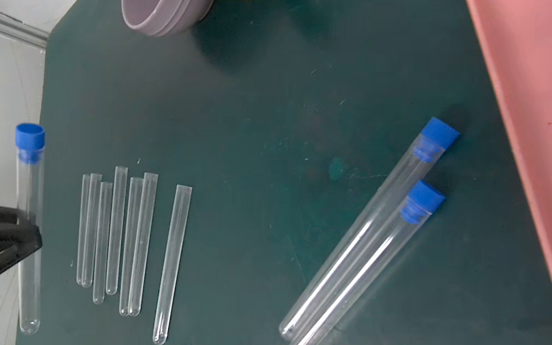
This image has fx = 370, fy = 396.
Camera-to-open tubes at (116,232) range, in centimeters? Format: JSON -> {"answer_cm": 44.9}
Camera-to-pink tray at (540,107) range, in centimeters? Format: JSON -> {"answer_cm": 19.9}
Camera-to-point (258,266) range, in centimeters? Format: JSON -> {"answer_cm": 29.4}
